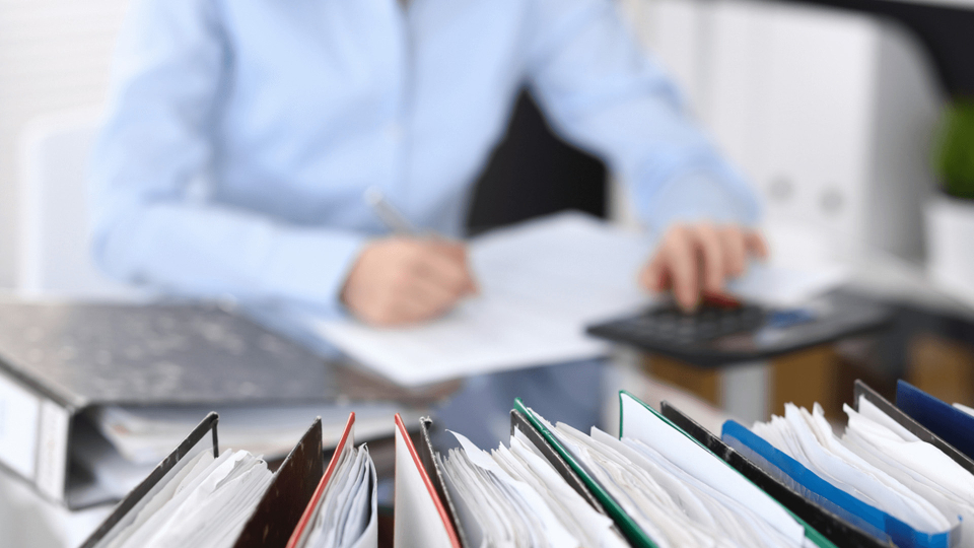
How far from the black calculator at (x=743, y=328) is pixel (x=457, y=279)?
=> About 195 mm apart.
How far from pixel (x=227, y=175) is pixel (x=50, y=186)?
=> About 145 mm apart.
Estimate the camera's range to the black calculator at (x=743, y=328).
=> Estimated at 763 mm.
Which one is less deep in the scene, pixel (x=264, y=270) or pixel (x=227, y=175)?
=> Looks like pixel (x=264, y=270).
At what distance from the camera does pixel (x=457, y=279) appear?
=> Depth: 804 mm.
Pixel (x=50, y=186) — depth?
=> It's roughly 968 mm from the lens.
